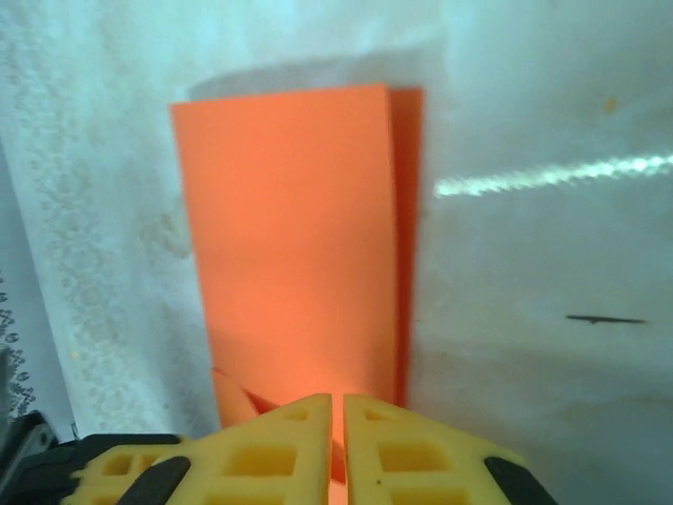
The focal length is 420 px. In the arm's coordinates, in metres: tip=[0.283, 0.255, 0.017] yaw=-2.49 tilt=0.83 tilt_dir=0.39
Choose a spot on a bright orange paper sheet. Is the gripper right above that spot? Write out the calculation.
Bright orange paper sheet: pixel (302, 220)
Where the gripper would land: (372, 393)
Offset right in the picture ≈ -0.023 m
Offset up in the picture ≈ 0.040 m
Picture right, in the arm's axes = (cos(yaw), sin(yaw)) = (cos(-2.49), sin(-2.49)) = (-0.795, -0.606)
Picture up, in the arm's axes = (-sin(yaw), cos(yaw)) = (0.606, -0.795)
Move = offset right * picture right + offset up * picture up = -0.023 * (-0.795, -0.606) + 0.040 * (0.606, -0.795) = (0.043, -0.018) m
New position = tip + move = (0.283, 0.255) + (0.043, -0.018) = (0.326, 0.237) m
Distance to move = sqrt(0.043^2 + (-0.018)^2) = 0.047 m
Lined up (within 0.02 m)? 0.047 >= 0.02, so no
